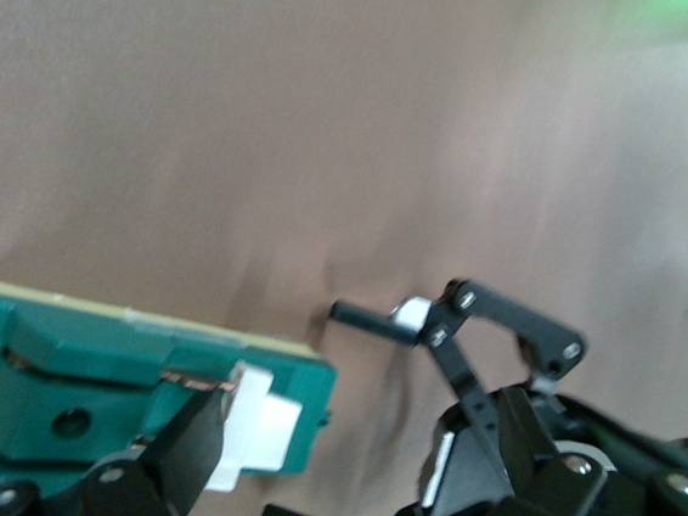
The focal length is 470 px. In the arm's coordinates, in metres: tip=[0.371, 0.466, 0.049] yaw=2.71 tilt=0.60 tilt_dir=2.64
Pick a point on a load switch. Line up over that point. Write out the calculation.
Load switch: pixel (73, 394)
Spot straight below the gripper: (327, 370)
Offset right in the picture ≈ -0.082 m
Offset up in the picture ≈ 0.024 m (measured in the arm's xy plane; from this camera angle, the point appears below the landing spot)
Picture right, in the arm's axes = (cos(yaw), sin(yaw)) = (cos(2.71), sin(2.71)) = (-0.908, 0.418)
Picture up, in the arm's axes = (-sin(yaw), cos(yaw)) = (-0.418, -0.908)
Move = offset right × picture right + offset up × picture up = -0.082 × (-0.908, 0.418) + 0.024 × (-0.418, -0.908) = (0.064, -0.056) m
Goal = tip + move = (0.371, 0.466) + (0.064, -0.056) = (0.435, 0.410) m
Length of the move = √(0.064² + (-0.056)²) = 0.085 m
Lined up already (within 0.02 m)? 0.085 ≥ 0.02, so no
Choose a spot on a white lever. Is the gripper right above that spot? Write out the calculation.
White lever: pixel (261, 431)
Spot straight below the gripper: (327, 370)
Offset right in the picture ≈ -0.032 m
Offset up in the picture ≈ -0.007 m
Picture right, in the arm's axes = (cos(yaw), sin(yaw)) = (cos(2.71), sin(2.71)) = (-0.908, 0.418)
Picture up, in the arm's axes = (-sin(yaw), cos(yaw)) = (-0.418, -0.908)
Move = offset right × picture right + offset up × picture up = -0.032 × (-0.908, 0.418) + (-0.007) × (-0.418, -0.908) = (0.032, -0.007) m
Goal = tip + move = (0.371, 0.466) + (0.032, -0.007) = (0.403, 0.459) m
Length of the move = √(0.032² + (-0.007)²) = 0.033 m
Lined up (within 0.02 m)? 0.033 ≥ 0.02, so no
